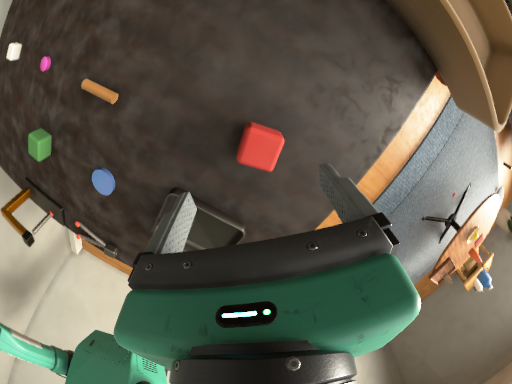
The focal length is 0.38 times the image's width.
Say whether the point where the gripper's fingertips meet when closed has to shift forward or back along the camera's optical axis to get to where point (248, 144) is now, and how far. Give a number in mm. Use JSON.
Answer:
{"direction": "forward", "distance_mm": 42}

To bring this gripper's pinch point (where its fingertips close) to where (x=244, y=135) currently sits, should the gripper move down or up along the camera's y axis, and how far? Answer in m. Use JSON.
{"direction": "up", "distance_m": 0.057}

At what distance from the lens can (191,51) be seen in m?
0.181

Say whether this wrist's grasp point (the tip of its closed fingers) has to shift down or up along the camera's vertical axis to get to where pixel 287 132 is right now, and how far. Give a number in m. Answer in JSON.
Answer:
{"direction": "up", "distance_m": 0.072}

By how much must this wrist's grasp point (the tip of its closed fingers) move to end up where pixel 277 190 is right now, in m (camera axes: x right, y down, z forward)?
(0.032, 0.001, 0.116)

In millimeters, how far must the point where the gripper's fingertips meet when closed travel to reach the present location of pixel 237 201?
128

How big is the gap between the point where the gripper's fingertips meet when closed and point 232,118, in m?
0.110

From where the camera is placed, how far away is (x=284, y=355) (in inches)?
1.35

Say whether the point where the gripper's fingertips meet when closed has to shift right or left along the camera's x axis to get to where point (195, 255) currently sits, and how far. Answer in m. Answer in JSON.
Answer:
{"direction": "left", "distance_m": 0.024}

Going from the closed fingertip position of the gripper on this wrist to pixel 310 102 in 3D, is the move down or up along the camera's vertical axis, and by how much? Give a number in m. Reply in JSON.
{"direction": "up", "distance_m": 0.107}

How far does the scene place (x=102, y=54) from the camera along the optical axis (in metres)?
0.162

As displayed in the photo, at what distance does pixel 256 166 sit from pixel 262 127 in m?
0.045

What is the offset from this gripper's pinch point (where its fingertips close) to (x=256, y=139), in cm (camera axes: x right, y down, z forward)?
(0.2, -5.2, 3.9)

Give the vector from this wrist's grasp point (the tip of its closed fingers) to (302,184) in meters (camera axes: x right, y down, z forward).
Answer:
(0.068, -0.007, 0.113)

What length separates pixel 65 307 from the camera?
3.194ft

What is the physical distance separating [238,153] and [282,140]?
5.1 cm

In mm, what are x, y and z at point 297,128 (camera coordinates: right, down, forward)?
(52, -80, 236)

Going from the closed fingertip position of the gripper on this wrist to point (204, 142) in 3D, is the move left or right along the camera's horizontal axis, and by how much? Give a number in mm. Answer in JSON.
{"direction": "left", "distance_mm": 65}

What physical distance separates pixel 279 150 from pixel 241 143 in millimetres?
42

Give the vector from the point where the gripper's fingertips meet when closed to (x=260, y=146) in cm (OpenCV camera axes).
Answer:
(0.6, -4.6, 4.3)
